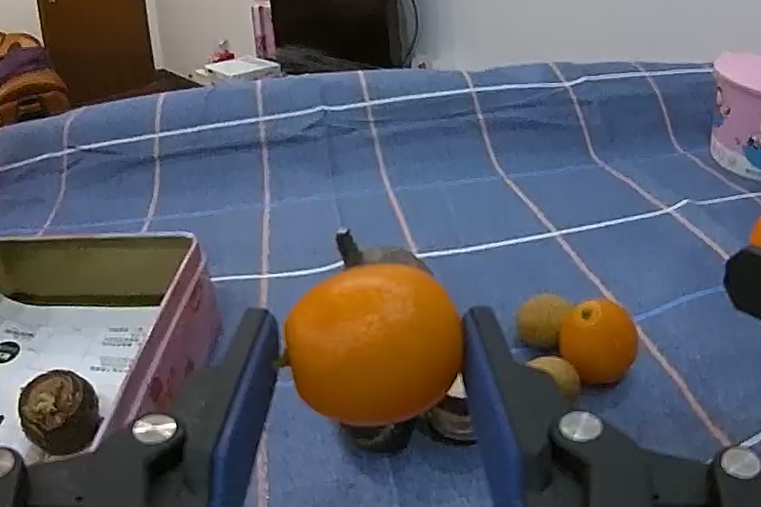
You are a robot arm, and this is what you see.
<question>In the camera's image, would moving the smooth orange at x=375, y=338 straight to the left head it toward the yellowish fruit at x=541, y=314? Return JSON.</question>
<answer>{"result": "no"}</answer>
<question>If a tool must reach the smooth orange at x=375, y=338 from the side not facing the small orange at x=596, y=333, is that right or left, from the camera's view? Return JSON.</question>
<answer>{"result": "left"}</answer>
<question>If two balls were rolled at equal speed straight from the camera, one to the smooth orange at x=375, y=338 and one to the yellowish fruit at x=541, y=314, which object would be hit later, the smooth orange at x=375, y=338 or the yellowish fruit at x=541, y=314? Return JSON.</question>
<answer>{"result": "the yellowish fruit"}</answer>
